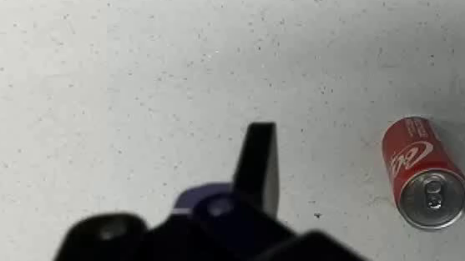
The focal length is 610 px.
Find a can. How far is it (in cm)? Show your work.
Location: (430, 186)
Edges: (393, 192), (448, 157)
Size in the image = √((448 − 393)² + (192 − 157)²) = 65 px
Actual size ≈ 4.9 cm
Depth = focal length × actual size ÷ size in the image = 610 × 4.9 ÷ 65 = 46.0 cm
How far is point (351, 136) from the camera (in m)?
0.549
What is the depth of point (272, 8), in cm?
50.9
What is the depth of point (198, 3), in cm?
50.6
